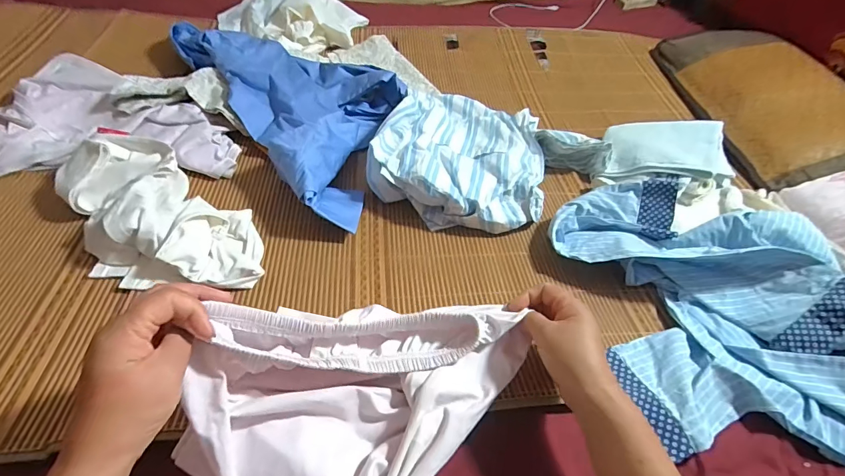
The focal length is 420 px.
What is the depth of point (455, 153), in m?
0.664
